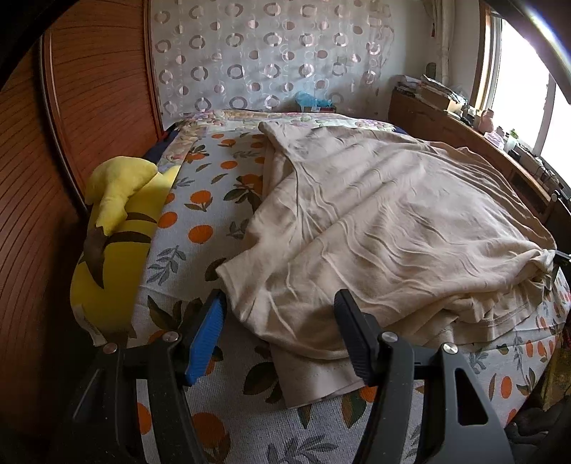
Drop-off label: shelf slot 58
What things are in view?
A beige garment, a printed bedspread, a yellow cushion-like item, wooden furniture, a cluttered ledge and black gripper fingers are in view.
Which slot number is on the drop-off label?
The label says slot 58.
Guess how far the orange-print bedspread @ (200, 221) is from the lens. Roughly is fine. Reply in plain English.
Looks like 18 centimeters.
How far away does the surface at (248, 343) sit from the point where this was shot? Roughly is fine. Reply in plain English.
Roughly 11 centimeters.
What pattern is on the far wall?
It has rows of pale ring-like shapes on a light background.
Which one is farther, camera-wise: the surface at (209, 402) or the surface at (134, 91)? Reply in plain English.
The surface at (134, 91) is further away.
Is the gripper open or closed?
It is open.
